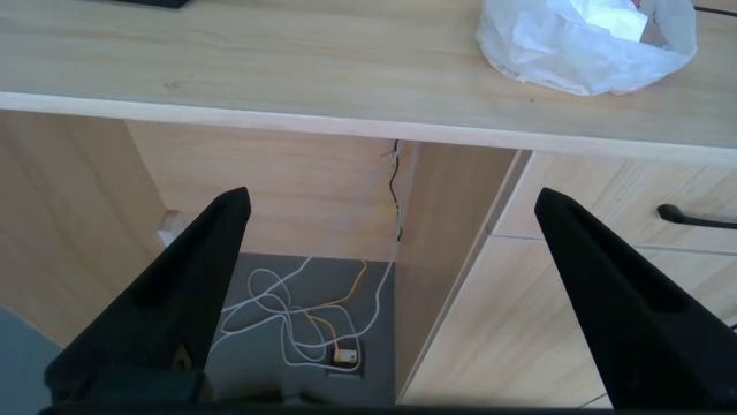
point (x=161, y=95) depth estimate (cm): 30.6
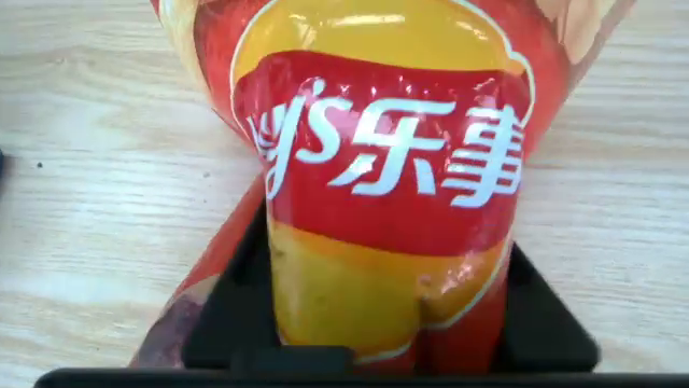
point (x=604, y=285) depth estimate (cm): 15.4
